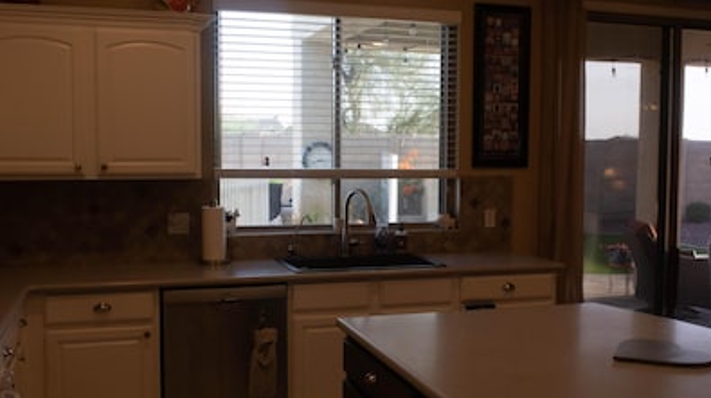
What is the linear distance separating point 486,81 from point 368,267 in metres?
1.35

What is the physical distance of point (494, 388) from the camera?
6.33 feet

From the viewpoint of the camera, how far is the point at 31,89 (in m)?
3.74

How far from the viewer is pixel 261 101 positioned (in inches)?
172

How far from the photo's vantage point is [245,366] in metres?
3.78

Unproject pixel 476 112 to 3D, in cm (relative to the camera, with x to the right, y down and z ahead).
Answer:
(72, -52, 471)

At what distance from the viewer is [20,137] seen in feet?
12.3

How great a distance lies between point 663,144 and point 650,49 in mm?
632

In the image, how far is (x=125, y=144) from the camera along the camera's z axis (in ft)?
12.7

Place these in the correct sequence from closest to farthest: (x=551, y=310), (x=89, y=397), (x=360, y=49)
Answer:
(x=551, y=310), (x=89, y=397), (x=360, y=49)

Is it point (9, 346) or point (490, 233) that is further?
point (490, 233)

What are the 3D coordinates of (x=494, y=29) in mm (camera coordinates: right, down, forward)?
(829, -1011, 4715)

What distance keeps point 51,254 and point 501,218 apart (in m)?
2.56

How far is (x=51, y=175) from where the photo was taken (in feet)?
12.4

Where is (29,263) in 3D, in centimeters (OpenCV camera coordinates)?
(-165, 33, 405)

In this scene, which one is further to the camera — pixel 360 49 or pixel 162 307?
pixel 360 49

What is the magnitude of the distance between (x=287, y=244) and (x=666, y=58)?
2.81m

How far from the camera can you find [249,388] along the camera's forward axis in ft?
12.4

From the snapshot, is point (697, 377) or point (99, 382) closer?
point (697, 377)

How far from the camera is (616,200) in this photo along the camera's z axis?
5.11 metres

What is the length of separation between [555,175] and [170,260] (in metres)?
2.30

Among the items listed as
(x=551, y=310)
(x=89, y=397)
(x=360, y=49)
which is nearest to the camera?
(x=551, y=310)

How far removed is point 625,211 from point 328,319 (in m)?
2.32
